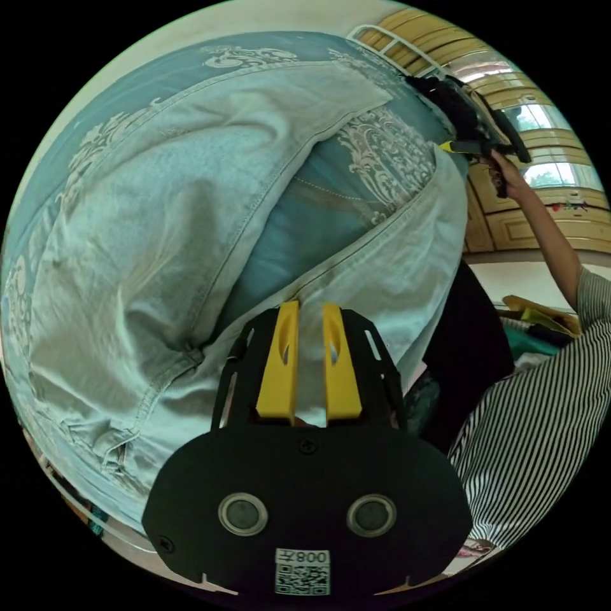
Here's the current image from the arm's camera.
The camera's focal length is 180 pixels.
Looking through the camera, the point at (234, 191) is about 15.3 cm away.
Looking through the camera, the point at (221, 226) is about 15.4 cm away.
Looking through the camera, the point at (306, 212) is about 19.4 cm away.
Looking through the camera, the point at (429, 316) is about 26.9 cm away.
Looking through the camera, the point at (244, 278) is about 17.4 cm away.
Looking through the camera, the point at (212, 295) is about 15.6 cm away.
